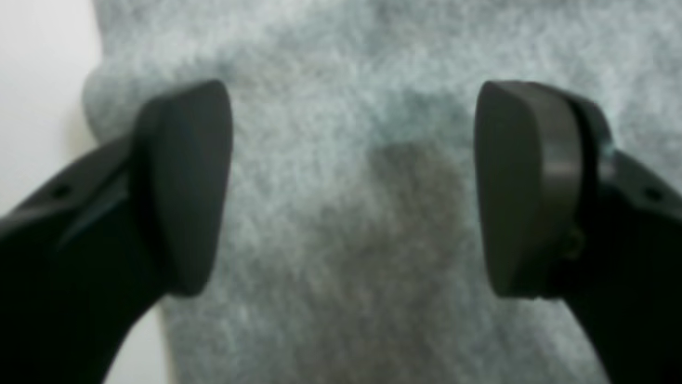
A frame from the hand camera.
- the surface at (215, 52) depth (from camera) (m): 0.156
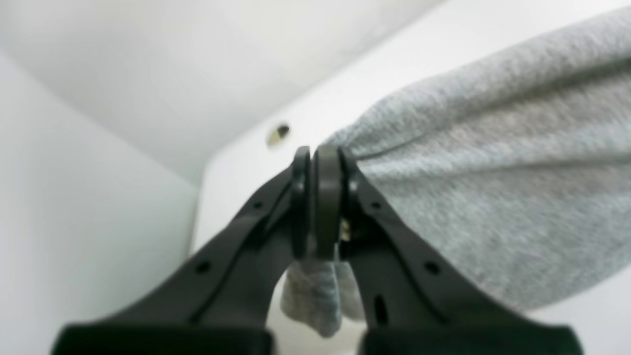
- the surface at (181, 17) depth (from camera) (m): 0.497
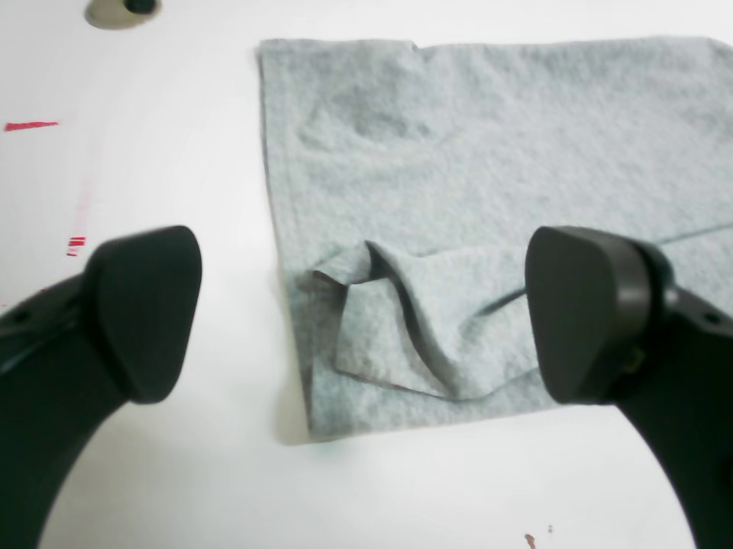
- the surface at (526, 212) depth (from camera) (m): 0.271
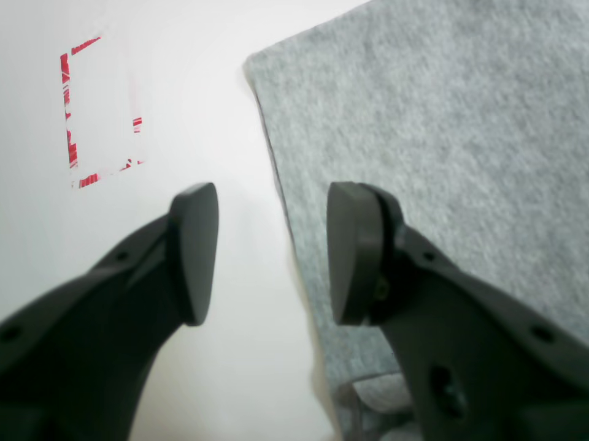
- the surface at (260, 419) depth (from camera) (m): 0.193
